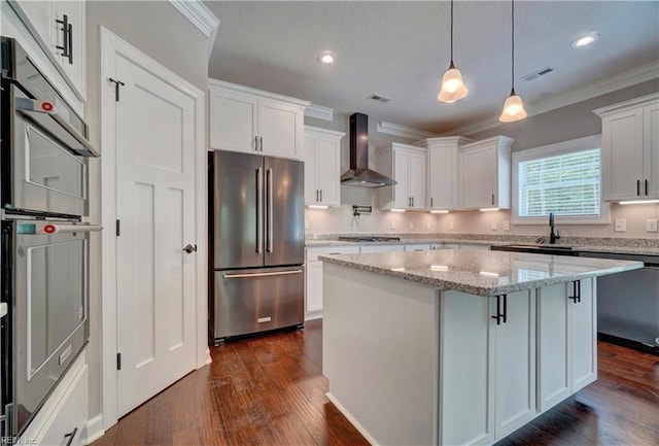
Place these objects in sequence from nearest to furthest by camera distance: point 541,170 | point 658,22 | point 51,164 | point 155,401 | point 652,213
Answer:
point 51,164 → point 155,401 → point 658,22 → point 652,213 → point 541,170

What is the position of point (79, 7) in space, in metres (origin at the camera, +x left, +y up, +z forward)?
(1.24, 1.06, 1.46)

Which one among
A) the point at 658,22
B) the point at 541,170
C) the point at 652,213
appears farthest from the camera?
the point at 541,170

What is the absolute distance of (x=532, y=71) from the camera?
3158mm

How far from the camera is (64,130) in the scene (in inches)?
43.3

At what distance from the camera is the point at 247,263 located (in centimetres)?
292

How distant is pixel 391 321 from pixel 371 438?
2.11ft

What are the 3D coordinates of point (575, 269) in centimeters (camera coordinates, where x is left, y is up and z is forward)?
(-121, -23, 146)

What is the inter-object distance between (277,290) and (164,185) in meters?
1.56

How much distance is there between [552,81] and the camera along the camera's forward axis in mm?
3379

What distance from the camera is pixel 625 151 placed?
2.93 metres

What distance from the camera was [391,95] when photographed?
3777mm

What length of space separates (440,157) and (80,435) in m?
4.82

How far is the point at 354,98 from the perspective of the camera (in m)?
3.89

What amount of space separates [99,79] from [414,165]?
158 inches

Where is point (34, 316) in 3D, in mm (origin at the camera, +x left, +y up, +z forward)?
(909, -289, 910)

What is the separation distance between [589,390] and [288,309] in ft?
8.18

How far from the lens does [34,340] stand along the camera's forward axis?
0.91 m

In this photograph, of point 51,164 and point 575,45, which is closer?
point 51,164

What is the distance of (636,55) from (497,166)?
166cm

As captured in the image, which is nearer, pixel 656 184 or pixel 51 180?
pixel 51 180

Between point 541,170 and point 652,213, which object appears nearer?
point 652,213

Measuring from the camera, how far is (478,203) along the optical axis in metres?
4.39
